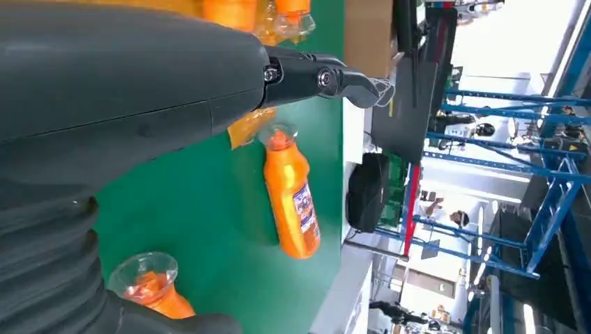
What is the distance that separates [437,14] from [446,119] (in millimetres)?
3452

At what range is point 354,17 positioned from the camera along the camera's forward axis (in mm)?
669

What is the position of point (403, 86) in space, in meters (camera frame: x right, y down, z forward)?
(0.330, -0.264, 0.954)

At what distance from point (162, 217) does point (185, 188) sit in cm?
4.3

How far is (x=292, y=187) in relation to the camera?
495mm

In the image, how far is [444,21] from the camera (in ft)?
3.885

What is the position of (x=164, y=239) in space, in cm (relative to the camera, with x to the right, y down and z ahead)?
(-16.2, 8.4, 35.3)

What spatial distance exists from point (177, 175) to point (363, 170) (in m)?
0.763

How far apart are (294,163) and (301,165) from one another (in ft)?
0.051

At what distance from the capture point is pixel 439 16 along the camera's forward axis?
1182mm

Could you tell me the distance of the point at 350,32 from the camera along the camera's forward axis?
693mm

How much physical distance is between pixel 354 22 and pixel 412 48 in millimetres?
142

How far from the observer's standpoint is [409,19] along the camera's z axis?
0.625 metres

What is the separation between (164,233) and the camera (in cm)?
35.2

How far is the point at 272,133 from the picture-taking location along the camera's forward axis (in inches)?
18.51

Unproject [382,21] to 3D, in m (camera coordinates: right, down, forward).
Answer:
(0.178, -0.323, 0.647)

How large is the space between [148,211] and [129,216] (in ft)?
0.073

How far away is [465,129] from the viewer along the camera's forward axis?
4.227 meters
